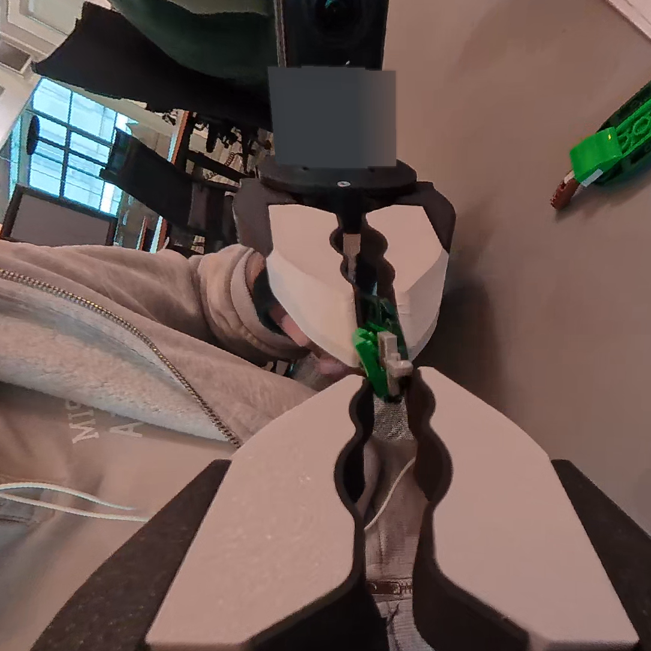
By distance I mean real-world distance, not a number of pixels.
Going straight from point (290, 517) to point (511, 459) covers 44 millimetres.
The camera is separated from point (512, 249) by 227 millimetres.
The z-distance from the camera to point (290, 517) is 79 millimetres.
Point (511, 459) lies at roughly 87 millimetres from the camera.
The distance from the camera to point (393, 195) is 229 millimetres.
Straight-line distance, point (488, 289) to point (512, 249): 21 millimetres.
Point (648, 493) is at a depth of 130 millimetres.
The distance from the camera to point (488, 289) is 232 millimetres.
